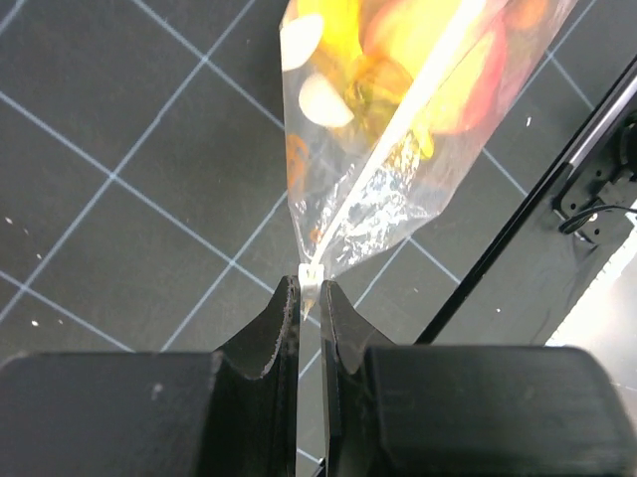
Ranking pixel (37, 66) and pixel (489, 146) by depth, the farther comes out as pixel (489, 146).
Measured in 3D, the distance from pixel (489, 146) to pixel (178, 309) is 29.9 centimeters.
Of pixel (533, 188) and pixel (185, 327), the shallower in depth is pixel (185, 327).
The picture puts pixel (261, 194) at a depth of 30.9 centimeters.
The estimated depth of pixel (178, 309) from the camera is 30.9 centimeters.
Seen from the camera, pixel (25, 140) lies at a depth of 26.7 centimeters.
